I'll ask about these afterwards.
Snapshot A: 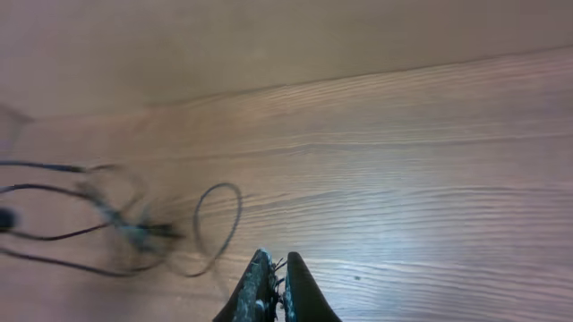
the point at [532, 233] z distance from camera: 0.427 m
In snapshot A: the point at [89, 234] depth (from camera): 0.678 m
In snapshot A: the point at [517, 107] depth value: 0.501 m
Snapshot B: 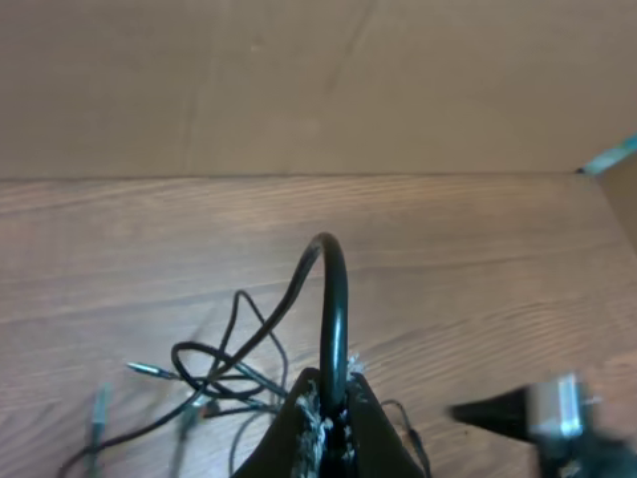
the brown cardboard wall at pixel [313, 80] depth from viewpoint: 0.478 m
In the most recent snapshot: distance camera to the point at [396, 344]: 0.587 m
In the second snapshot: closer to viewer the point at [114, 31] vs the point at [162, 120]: the point at [114, 31]
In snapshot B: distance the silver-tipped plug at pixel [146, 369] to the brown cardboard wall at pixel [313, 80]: 0.364 m
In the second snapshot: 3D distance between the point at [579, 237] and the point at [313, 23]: 0.700 m
